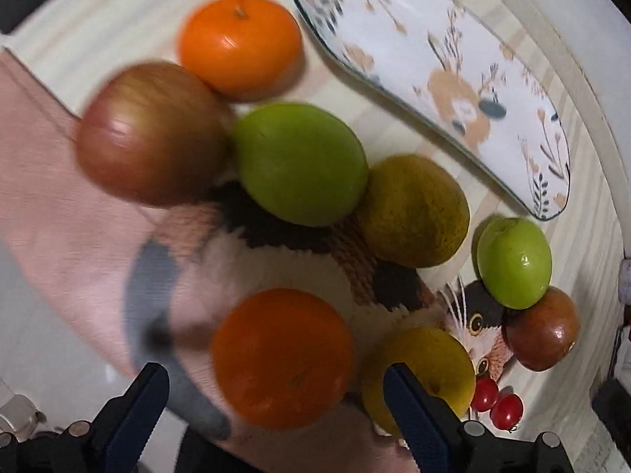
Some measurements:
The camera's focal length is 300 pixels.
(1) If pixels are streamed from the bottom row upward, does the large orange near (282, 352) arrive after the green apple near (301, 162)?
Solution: No
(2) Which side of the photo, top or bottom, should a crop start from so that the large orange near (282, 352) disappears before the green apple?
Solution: Bottom
